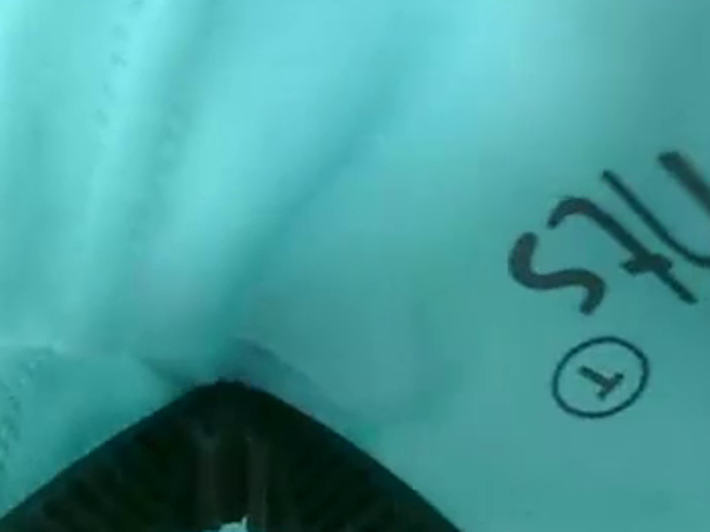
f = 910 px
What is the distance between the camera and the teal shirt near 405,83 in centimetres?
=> 10 cm.
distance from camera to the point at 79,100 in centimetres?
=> 10 cm.
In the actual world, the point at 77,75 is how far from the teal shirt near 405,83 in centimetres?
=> 4 cm.
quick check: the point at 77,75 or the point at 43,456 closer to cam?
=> The point at 77,75.
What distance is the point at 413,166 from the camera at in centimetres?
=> 11 cm.
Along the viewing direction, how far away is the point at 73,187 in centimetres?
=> 10 cm.
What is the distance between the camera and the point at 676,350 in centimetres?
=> 12 cm.
